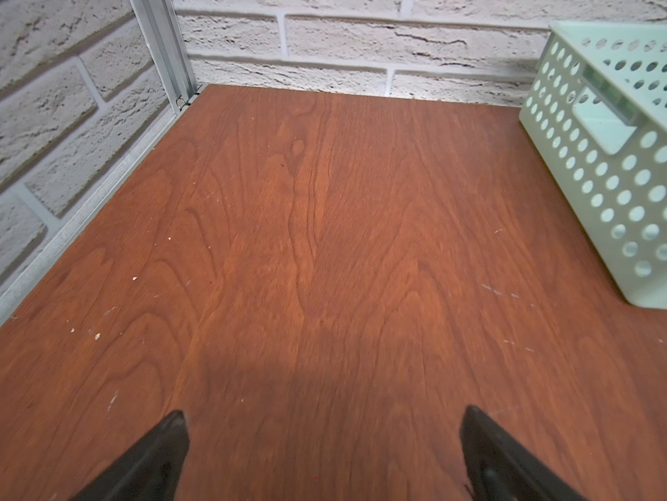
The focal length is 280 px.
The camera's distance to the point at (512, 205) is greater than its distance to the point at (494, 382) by 85 mm.
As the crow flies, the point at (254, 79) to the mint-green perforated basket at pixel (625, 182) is 403 mm.
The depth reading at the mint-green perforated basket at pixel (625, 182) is 190 mm.
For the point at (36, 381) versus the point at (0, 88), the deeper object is the point at (0, 88).
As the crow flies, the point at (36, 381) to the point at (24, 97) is 213 mm.
